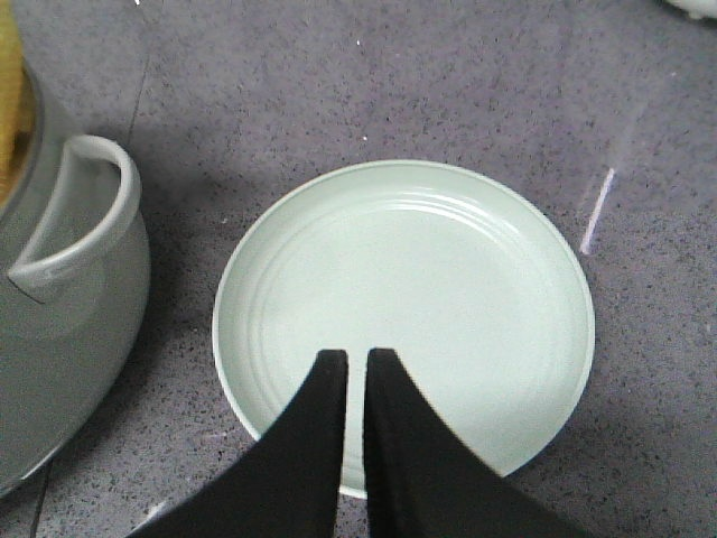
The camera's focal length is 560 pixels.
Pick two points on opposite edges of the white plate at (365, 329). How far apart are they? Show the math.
Real span ≈ 19.5 cm
Edge pixels: (214, 352), (590, 295)
Apparent span = √((590 − 214)² + (352 − 295)²) = 380 px
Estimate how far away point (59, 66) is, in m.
0.483
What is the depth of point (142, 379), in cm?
31.6
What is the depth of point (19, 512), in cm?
28.1
